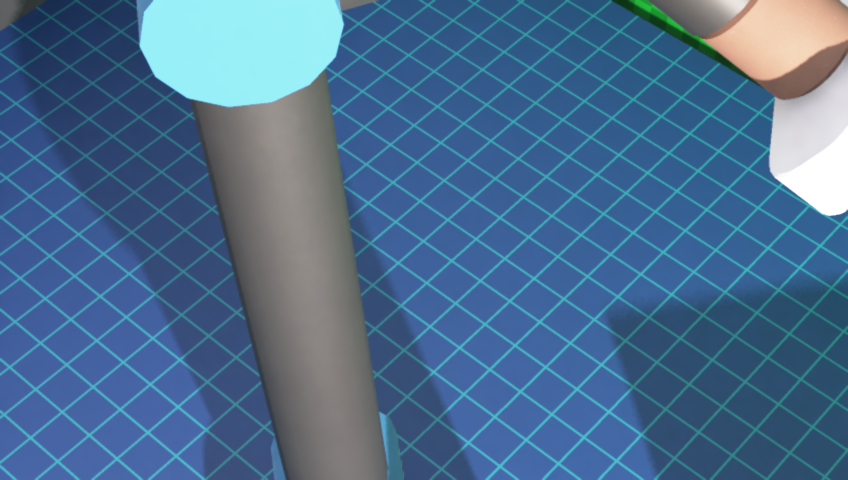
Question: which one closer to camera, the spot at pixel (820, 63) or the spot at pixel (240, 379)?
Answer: spot at pixel (820, 63)

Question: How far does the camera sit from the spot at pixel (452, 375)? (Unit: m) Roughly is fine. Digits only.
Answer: 0.93

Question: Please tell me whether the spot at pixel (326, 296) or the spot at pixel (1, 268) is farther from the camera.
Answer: spot at pixel (1, 268)

